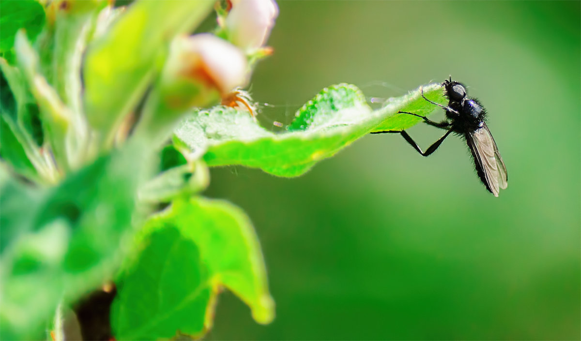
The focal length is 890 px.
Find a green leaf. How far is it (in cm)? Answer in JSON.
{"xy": [304, 133], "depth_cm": 8.3}
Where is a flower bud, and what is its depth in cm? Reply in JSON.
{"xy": [201, 70], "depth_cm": 7.1}
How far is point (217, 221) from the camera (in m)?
0.073
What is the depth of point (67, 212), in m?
0.071
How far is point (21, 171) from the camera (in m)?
0.077
